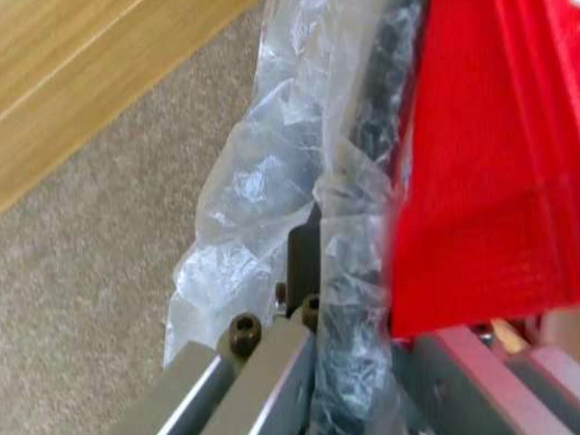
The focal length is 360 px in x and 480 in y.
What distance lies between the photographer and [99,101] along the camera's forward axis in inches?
13.33

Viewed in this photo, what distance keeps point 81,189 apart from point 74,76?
11.2 centimetres

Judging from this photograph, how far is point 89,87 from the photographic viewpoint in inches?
12.42

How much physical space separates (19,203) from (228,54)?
0.245m

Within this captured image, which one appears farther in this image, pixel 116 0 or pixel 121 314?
pixel 121 314

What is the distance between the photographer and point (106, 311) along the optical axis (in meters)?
0.369

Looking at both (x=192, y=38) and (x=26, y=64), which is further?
(x=192, y=38)

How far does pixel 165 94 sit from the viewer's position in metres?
0.374

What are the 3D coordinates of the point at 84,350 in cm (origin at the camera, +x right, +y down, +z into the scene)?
(-20.9, 10.1, 36.8)

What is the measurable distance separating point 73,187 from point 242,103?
187mm

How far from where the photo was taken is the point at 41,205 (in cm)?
37.6

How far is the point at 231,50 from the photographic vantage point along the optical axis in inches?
14.68

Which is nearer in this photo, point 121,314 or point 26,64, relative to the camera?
point 26,64

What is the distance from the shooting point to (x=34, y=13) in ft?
0.917

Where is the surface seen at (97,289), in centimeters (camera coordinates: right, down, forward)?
(-19.7, 5.6, 37.1)

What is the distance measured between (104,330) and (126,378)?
0.042 m

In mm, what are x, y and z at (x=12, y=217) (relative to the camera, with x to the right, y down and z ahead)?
(-286, 0, 376)

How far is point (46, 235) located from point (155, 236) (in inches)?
4.48

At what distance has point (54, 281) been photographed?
0.374 meters

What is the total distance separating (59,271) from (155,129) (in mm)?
148

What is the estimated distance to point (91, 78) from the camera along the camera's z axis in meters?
0.307
